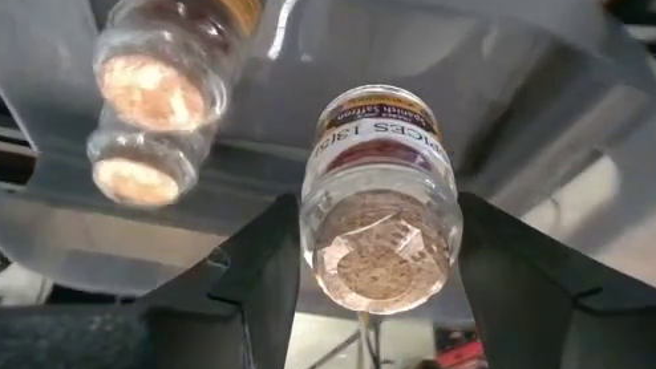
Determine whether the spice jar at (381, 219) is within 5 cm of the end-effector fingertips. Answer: Yep
